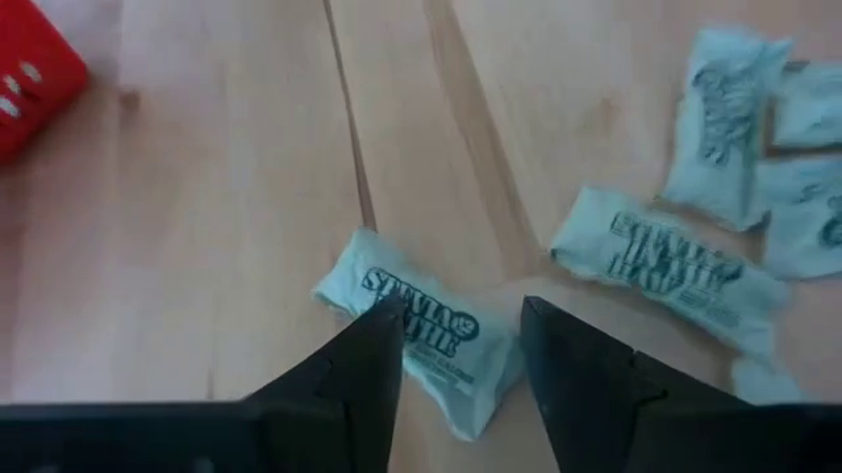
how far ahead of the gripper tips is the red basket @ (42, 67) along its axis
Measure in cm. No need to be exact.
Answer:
6 cm
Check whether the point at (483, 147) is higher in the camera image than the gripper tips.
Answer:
yes
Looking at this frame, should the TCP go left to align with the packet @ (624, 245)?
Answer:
no
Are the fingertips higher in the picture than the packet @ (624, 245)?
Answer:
no
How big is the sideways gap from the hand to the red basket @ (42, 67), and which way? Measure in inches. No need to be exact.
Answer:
6 in left
